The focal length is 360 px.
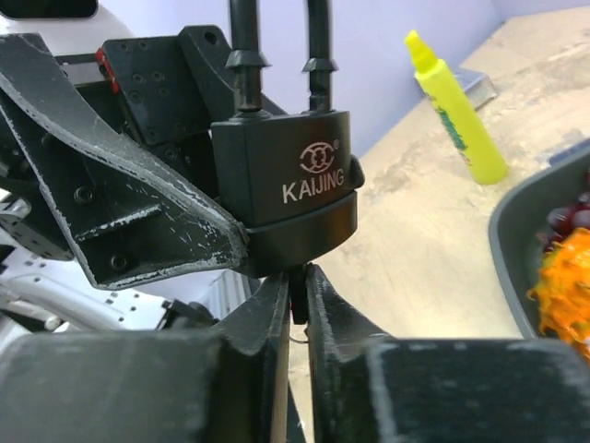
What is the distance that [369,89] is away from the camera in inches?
28.34

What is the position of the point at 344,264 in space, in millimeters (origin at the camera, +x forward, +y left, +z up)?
(553, -64, -56)

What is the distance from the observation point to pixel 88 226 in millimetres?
142

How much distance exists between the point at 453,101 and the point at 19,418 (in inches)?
17.29

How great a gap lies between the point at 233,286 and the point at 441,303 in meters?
0.45

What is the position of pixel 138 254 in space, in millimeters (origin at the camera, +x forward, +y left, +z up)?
(143, 65, -11)

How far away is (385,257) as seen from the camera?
1.635 ft

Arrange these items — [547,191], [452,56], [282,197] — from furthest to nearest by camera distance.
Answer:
1. [452,56]
2. [547,191]
3. [282,197]

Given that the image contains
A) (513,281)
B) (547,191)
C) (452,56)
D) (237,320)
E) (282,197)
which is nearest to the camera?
(237,320)

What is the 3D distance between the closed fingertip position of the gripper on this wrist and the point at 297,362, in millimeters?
369

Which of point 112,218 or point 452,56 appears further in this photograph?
point 452,56

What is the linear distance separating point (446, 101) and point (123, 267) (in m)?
0.37

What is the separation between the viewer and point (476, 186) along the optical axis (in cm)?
47.0

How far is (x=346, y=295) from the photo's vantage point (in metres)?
0.10

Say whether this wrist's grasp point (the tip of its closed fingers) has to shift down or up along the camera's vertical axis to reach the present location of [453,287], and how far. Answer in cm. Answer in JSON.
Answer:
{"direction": "down", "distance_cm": 4.8}

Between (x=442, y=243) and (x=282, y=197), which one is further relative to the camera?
(x=442, y=243)

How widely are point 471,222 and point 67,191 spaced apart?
0.42m

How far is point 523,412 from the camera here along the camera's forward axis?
0.03 metres

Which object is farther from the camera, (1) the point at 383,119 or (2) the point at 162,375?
(1) the point at 383,119

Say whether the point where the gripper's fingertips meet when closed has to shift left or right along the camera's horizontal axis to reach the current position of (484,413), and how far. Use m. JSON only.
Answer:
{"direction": "right", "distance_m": 0.016}

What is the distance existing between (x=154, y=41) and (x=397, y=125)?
2.035ft

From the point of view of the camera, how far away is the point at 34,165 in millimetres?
132

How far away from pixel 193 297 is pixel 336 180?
742 millimetres

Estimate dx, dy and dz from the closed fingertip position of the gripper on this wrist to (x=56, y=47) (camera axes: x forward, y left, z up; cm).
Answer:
(0.9, 10.7, 9.7)

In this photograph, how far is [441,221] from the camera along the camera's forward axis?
47.3 centimetres

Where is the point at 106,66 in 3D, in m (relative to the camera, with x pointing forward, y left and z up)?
(0.164, 0.089, 0.073)

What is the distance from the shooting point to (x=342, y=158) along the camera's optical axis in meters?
0.12
